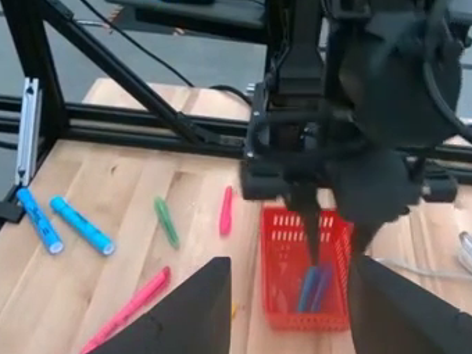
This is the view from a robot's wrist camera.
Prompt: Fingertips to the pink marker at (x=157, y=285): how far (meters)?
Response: 0.448 m

